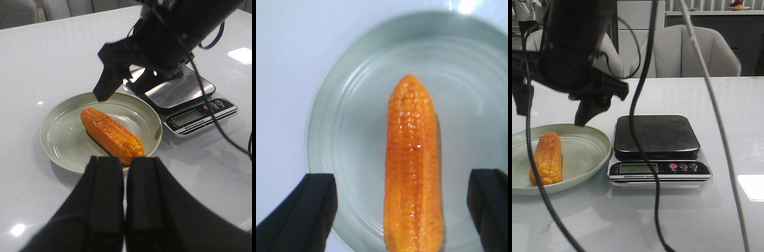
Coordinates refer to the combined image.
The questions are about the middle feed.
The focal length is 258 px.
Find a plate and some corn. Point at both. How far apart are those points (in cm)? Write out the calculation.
Plate: pixel (492, 105), depth ≈ 20.2 cm
Corn: pixel (413, 158), depth ≈ 18.2 cm
Offset across the image ≈ 7.4 cm
Depth offset = 20.2 − 18.2 = 2.0 cm
Distance = √(offset across the image² + depth offset²) = √(7.4² + 2.0²) = 7.7 cm
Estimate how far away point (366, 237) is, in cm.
21.4
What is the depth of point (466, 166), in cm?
20.5
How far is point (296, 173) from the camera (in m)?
0.267
